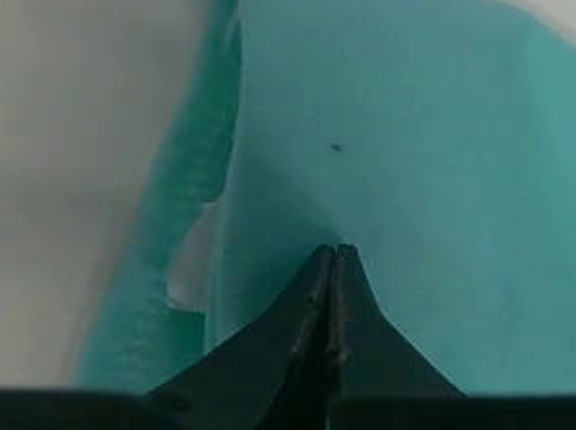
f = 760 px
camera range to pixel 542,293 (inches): 7.6
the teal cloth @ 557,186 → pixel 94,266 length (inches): 4.4
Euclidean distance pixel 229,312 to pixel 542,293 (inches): 3.3
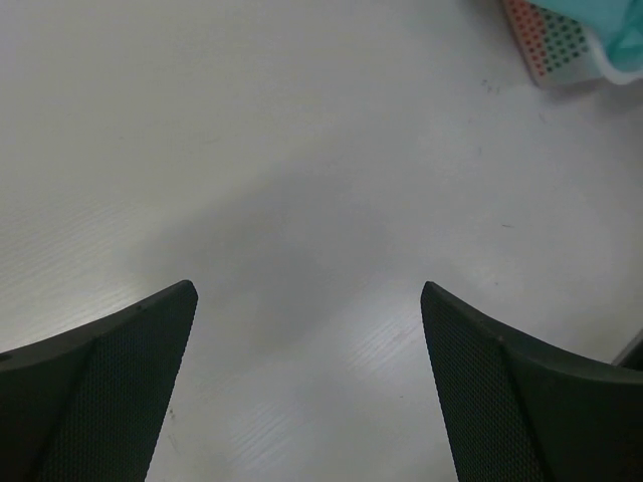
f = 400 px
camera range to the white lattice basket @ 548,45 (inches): 17.8
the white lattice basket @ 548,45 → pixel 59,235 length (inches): 21.3
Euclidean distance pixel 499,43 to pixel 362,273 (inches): 13.6
